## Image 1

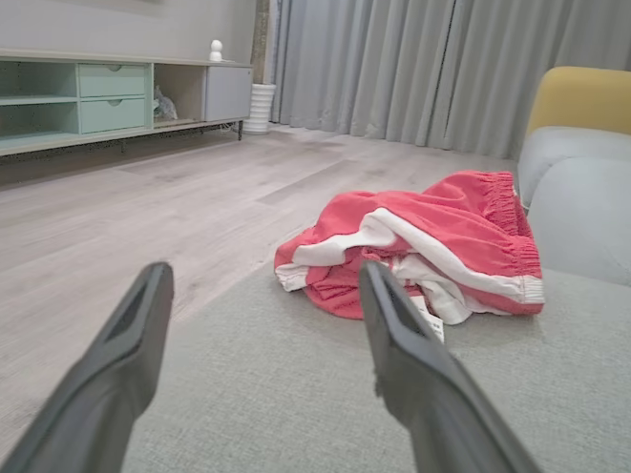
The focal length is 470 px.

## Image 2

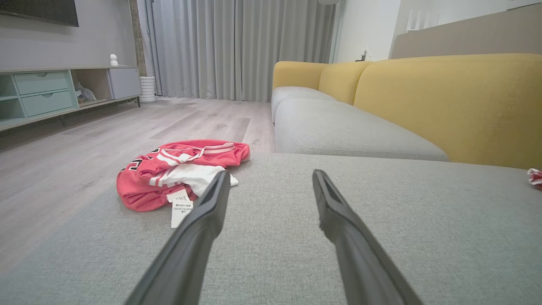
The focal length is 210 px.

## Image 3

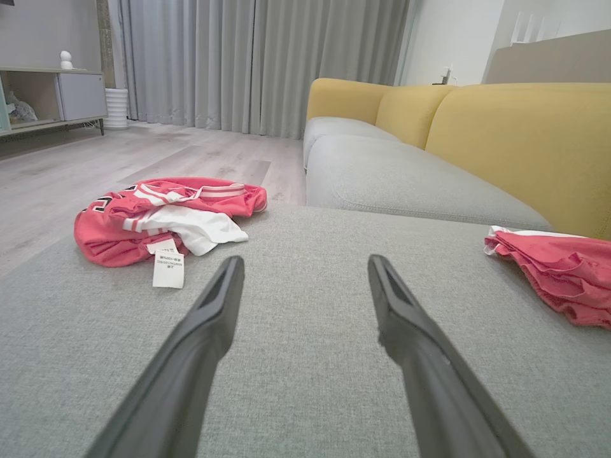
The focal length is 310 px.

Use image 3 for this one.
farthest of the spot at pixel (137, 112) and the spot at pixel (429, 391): The spot at pixel (137, 112).
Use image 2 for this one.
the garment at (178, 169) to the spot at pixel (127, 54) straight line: 11.2 feet.
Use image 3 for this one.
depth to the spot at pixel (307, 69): 11.5 feet.
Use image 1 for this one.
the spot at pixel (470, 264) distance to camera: 1.2 feet.
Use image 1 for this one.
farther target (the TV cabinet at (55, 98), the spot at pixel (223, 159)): The spot at pixel (223, 159).
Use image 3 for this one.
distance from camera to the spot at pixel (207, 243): 1.1 feet.
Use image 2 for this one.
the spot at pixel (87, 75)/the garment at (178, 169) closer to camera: The garment at (178, 169).
